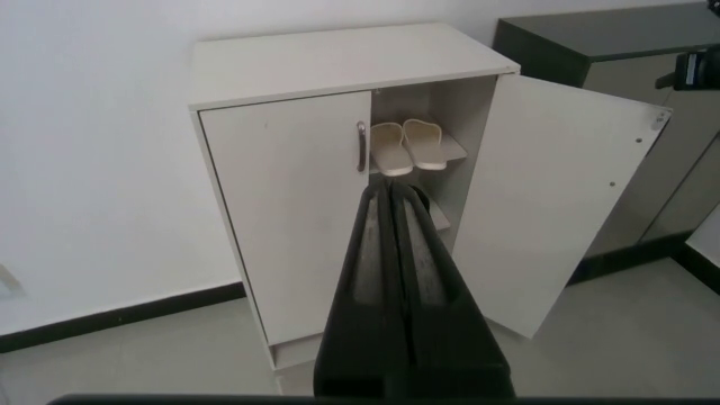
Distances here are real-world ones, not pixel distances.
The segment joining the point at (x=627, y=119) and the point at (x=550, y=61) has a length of 23 cm.
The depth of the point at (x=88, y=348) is 105 cm.
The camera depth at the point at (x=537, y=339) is 113 cm.
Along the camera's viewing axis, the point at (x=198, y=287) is 111 cm out.
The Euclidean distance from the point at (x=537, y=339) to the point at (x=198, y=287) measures 105 cm.
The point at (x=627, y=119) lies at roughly 56 cm from the camera.
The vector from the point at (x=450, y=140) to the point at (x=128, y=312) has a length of 103 cm.
